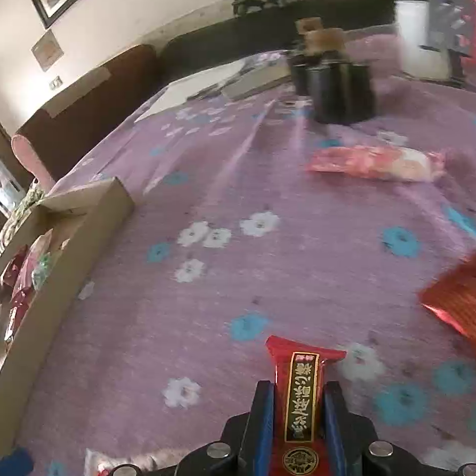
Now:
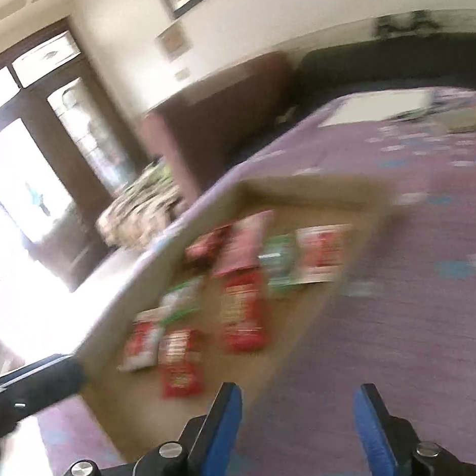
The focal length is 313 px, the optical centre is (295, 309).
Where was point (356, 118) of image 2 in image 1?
[165, 106]
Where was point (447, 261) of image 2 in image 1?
[155, 244]
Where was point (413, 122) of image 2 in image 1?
[208, 98]
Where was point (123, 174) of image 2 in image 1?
[11, 195]
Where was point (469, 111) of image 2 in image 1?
[268, 71]
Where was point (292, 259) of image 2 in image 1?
[48, 274]
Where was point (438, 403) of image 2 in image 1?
[110, 395]
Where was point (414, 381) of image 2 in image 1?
[98, 374]
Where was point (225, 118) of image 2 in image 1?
[88, 123]
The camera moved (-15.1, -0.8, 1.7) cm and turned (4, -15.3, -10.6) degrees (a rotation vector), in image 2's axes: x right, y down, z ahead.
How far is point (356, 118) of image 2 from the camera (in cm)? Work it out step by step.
In image 1: (165, 106)
Lens distortion: too large to triangulate
Depth by eye ≈ 48.1 cm
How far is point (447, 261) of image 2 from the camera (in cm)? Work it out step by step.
In image 1: (155, 244)
Lens distortion: too large to triangulate
Depth by eye ≈ 21.6 cm
